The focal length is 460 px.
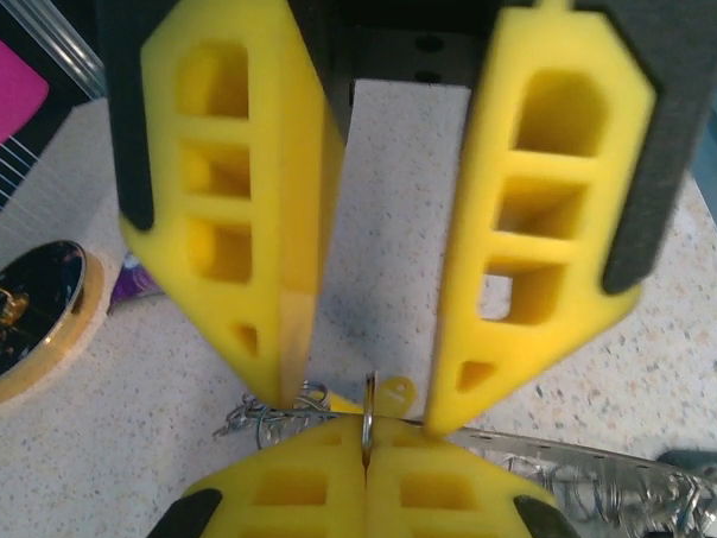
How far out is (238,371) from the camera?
0.241ft

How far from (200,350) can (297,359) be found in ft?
0.84

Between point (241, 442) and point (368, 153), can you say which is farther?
point (368, 153)

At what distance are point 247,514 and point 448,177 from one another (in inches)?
11.55

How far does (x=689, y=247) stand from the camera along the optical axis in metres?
0.23

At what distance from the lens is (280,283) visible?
0.222ft

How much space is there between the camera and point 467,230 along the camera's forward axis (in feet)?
0.20

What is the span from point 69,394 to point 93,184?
281 millimetres

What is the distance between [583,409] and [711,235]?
11.4 centimetres

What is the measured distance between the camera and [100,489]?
28.0 cm

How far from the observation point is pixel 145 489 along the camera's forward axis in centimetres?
26.8

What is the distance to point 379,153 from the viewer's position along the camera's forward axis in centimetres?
37.0

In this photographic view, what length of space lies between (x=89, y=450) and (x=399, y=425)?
29.9 centimetres

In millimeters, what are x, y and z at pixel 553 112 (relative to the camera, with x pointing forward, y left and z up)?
(63, -27, 21)

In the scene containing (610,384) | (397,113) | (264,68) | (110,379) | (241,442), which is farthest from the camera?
(397,113)

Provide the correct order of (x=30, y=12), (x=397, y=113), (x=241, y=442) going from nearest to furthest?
1. (x=241, y=442)
2. (x=397, y=113)
3. (x=30, y=12)

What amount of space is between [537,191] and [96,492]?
1.053ft

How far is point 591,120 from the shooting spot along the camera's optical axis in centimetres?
5.8

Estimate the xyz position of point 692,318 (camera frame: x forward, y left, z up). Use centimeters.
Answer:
(21.2, -15.6, -2.3)

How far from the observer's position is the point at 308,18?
7.0 centimetres

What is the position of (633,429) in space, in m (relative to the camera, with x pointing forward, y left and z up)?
(0.196, -0.119, -0.069)

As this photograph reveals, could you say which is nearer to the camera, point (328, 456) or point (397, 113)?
point (328, 456)
